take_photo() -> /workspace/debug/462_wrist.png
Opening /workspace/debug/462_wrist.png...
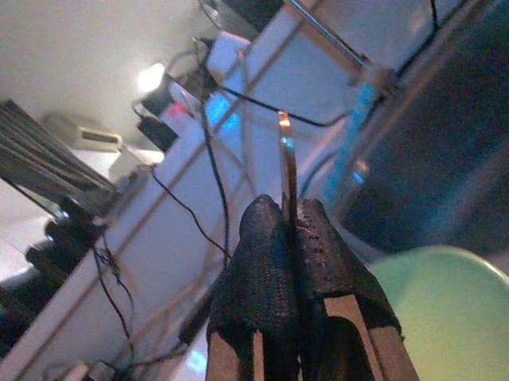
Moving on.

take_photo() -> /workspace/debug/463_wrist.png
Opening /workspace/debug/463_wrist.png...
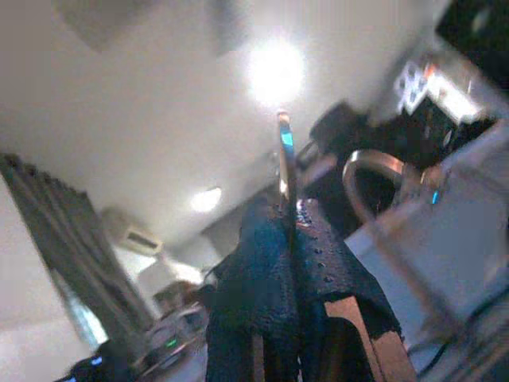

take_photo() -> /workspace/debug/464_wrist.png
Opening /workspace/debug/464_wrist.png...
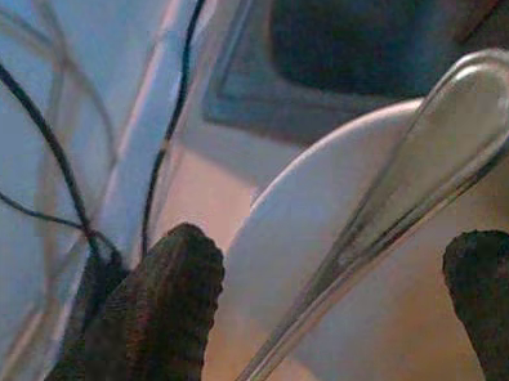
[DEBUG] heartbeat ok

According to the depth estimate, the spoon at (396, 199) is 9.6 centimetres from the camera.
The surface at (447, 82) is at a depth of 8.8 centimetres.
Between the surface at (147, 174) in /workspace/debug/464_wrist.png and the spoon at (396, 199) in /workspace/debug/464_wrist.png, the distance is 40.3 centimetres.
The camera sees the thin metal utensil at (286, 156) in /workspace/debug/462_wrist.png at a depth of 8.4 centimetres.
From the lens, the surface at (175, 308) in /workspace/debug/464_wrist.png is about 8.0 centimetres away.
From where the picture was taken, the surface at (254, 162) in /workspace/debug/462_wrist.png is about 56.8 centimetres away.
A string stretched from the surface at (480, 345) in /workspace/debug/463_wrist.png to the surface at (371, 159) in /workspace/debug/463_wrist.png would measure 32.7 centimetres.
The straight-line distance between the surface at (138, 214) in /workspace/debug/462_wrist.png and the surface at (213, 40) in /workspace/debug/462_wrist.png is 31.2 centimetres.
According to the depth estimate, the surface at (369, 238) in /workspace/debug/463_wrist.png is 55.7 centimetres from the camera.
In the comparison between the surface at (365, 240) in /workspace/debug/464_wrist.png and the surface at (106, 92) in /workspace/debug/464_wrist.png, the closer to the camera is the surface at (365, 240) in /workspace/debug/464_wrist.png.
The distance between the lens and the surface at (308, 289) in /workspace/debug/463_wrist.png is 6.3 centimetres.
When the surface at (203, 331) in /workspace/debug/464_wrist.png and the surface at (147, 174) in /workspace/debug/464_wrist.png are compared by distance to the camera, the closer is the surface at (203, 331) in /workspace/debug/464_wrist.png.
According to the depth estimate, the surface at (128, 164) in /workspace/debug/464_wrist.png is 48.0 centimetres from the camera.
